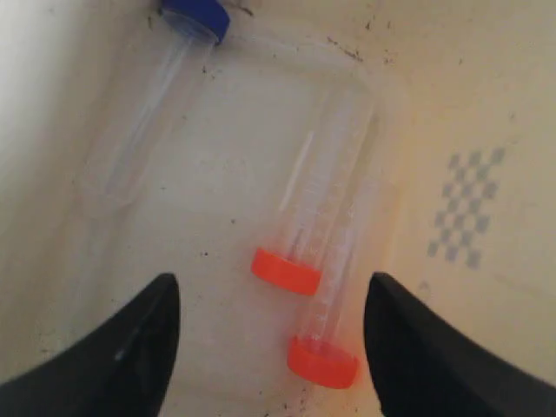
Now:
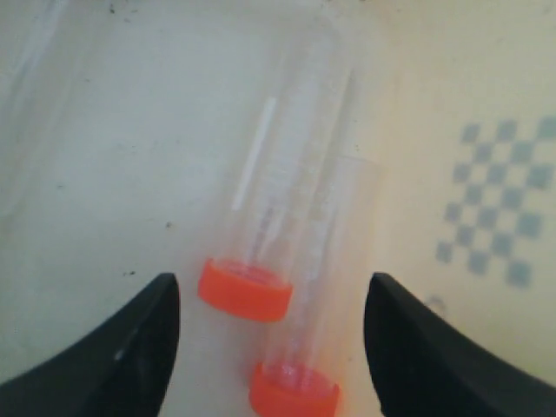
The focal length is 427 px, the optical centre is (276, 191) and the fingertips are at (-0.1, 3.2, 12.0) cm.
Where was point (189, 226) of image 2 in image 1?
[247, 222]
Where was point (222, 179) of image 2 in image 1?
[274, 188]
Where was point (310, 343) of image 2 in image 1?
[334, 317]
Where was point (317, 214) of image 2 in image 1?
[343, 219]
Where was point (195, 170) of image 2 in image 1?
[255, 181]
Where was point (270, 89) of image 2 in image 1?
[311, 125]
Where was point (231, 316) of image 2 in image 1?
[274, 290]
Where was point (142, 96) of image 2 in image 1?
[221, 129]
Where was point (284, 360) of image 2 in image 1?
[313, 329]
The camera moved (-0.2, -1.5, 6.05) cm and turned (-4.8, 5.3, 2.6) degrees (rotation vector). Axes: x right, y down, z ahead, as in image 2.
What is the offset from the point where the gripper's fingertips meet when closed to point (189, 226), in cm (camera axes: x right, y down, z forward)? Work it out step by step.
In image 1: (247, 222)
Lens distortion: small
Without the rotation = (247, 222) rotated by (4.8, -5.3, -2.6) degrees = (208, 188)
Parallax in y = 188 - 226 = -38 px
Pixels from centre = 188 - 191 = -3 px
Depth = (focal length * move down - pixels from centre * move ahead) / parallax = (427 * (-1.5) - (-3) * 6.05) / (-38) = (-640.5 - (-18.15)) / (-38) = -622.35 / (-38) = 16.4 cm
Right of the camera = (x - centre x) * depth / focal length = (189 - 276) * 16.4 / 427 = -3.3 cm
Down from the camera = (y - centre y) * depth / focal length = (226 - 191) * 16.4 / 427 = 1.3 cm
From the fingertips = (right, down, depth) - fingertips = (-3.3, 1.3, 16.4) - (-0.1, 3.2, 12.0) = (-3.2, -1.9, 4.4) cm
Between the fingers? no
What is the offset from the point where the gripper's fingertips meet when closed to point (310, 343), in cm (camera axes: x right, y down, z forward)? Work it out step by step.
In image 1: (334, 317)
Lens distortion: small
Without the rotation = (334, 317) rotated by (4.8, -5.3, -2.6) degrees = (298, 276)
Parallax in y = 276 - 343 = -67 px
Pixels from centre = 276 - 191 = 85 px
Depth = (focal length * move down - pixels from centre * move ahead) / parallax = (427 * (-1.5) - 85 * 6.05) / (-67) = (-640.5 - 514.25) / (-67) = -1154.75 / (-67) = 17.2 cm
Right of the camera = (x - centre x) * depth / focal length = (310 - 276) * 17.2 / 427 = 1.4 cm
Down from the camera = (y - centre y) * depth / focal length = (343 - 191) * 17.2 / 427 = 6.1 cm
From the fingertips = (right, down, depth) - fingertips = (1.4, 6.1, 17.2) - (-0.1, 3.2, 12.0) = (1.5, 2.9, 5.2) cm
Between the fingers? no
